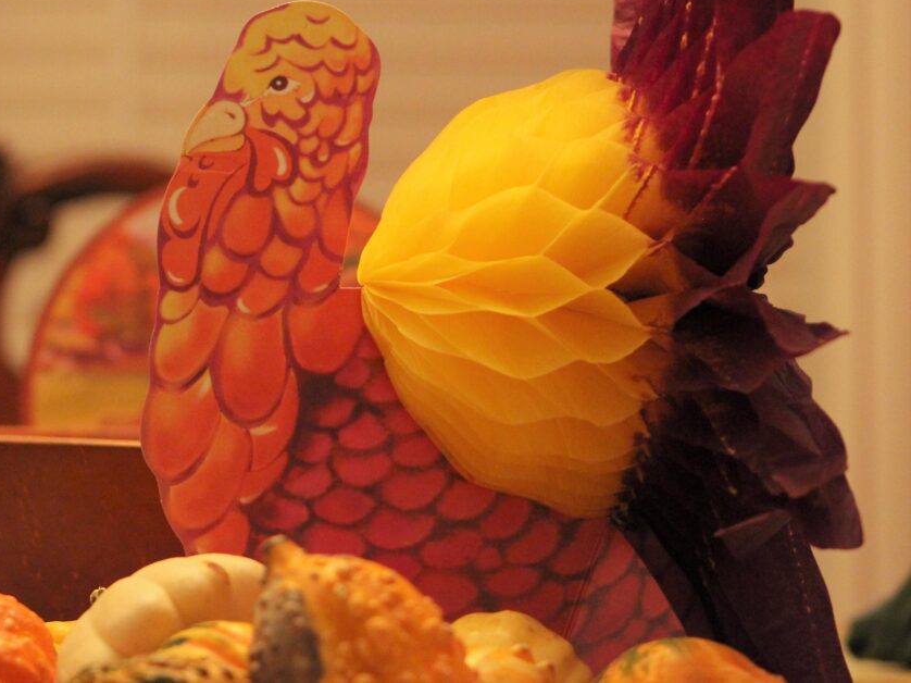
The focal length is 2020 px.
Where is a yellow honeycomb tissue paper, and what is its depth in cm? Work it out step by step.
Location: (520, 292)
Edge pixels: (512, 90), (523, 495)
Span in the image = √((523 - 512)² + (495 - 90)²) = 405 px
Actual span ≈ 12.5 cm
Depth = focal length × actual span / span in the image = 2020 × 12.5 / 405 = 62.3 cm
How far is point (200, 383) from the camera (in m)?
0.637
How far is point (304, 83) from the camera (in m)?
0.646
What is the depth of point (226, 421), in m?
0.641
